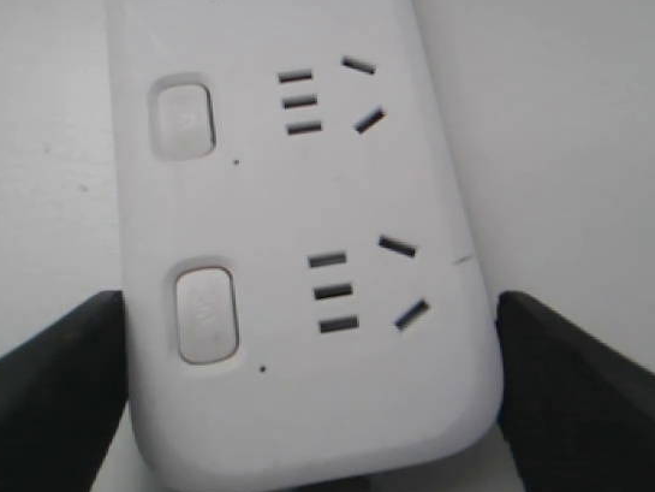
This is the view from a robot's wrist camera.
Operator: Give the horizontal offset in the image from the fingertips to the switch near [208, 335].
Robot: 0.020 m left
